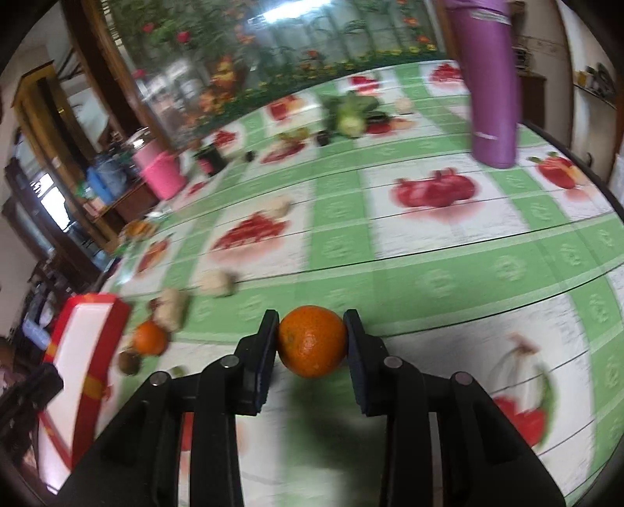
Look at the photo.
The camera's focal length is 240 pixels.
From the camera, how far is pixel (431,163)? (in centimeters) Roughly 22.9 cm.
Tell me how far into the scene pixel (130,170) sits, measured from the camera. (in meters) Roughly 1.246 m.
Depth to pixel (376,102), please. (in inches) Roughly 13.3 in.
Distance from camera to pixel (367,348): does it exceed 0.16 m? No.
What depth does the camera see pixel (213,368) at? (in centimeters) Roughly 7.7 cm.
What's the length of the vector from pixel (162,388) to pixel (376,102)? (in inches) Roughly 17.6 in.
